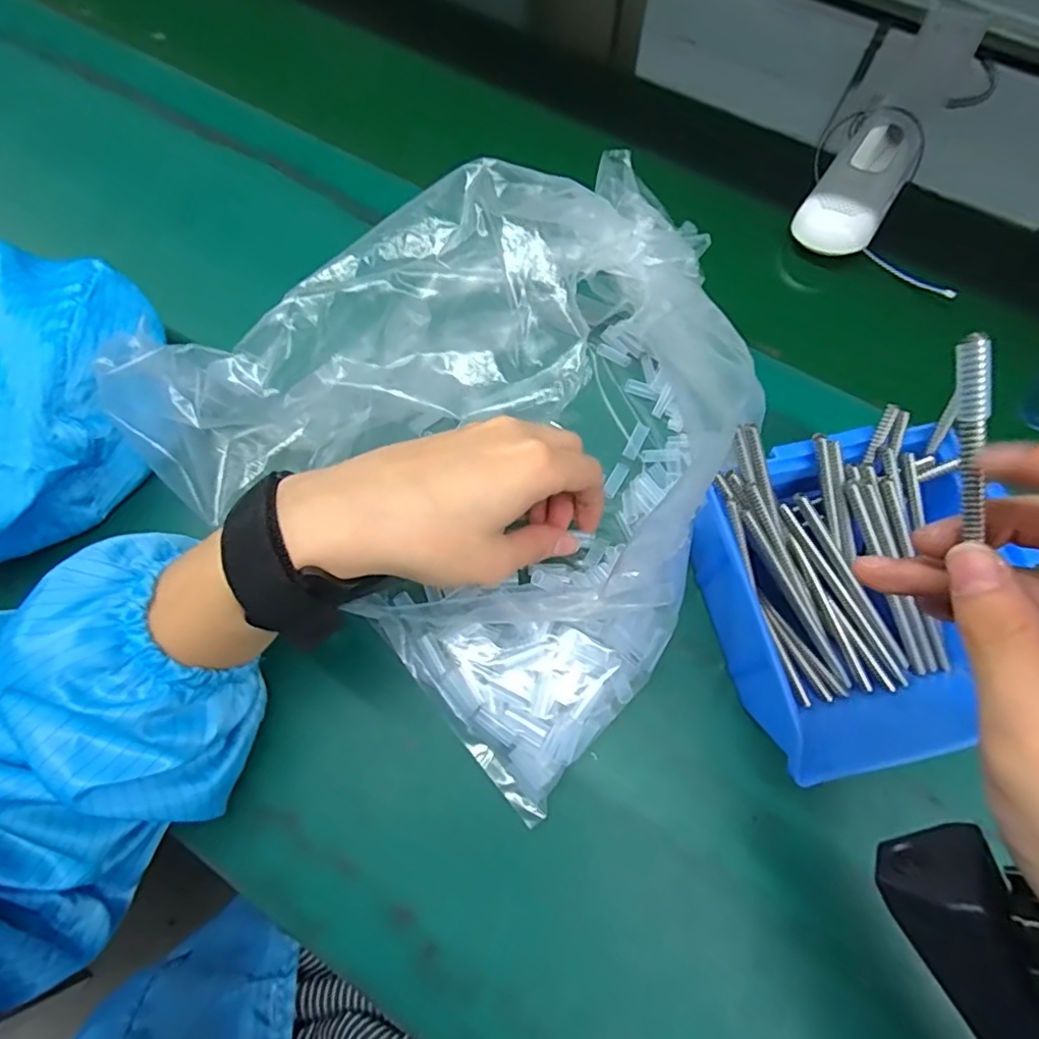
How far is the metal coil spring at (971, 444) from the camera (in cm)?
16.1
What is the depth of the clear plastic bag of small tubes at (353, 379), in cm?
29.1
